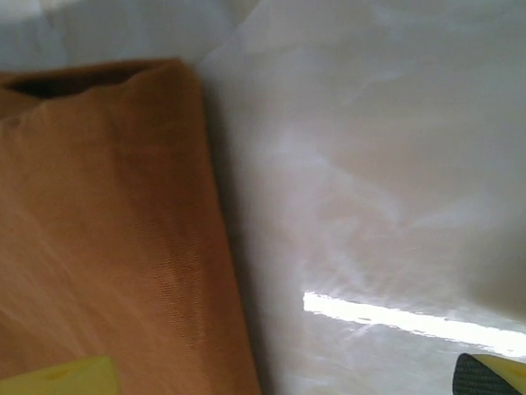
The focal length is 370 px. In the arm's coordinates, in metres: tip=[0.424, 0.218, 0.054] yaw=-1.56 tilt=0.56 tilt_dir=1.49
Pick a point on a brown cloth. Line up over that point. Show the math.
Brown cloth: at (133, 263)
Spot straight below the gripper: (354, 293)
Gap right in the image ≈ -0.059 m
Gap up in the image ≈ 0.014 m
Image right, in the arm's axes = (cos(yaw), sin(yaw)) = (cos(-1.56), sin(-1.56)) = (0.011, -1.000)
Image up, in the arm's axes = (-sin(yaw), cos(yaw)) = (1.000, 0.011)
Move = gap right * image right + gap up * image up = -0.059 * (0.011, -1.000) + 0.014 * (1.000, 0.011) = (0.013, 0.059) m
Target = tip + move = (0.424, 0.218) + (0.013, 0.059) = (0.437, 0.277) m
Distance to move = sqrt(0.013^2 + 0.059^2) = 0.060 m
Already lined up (within 0.02 m)? 0.060 >= 0.02, so no
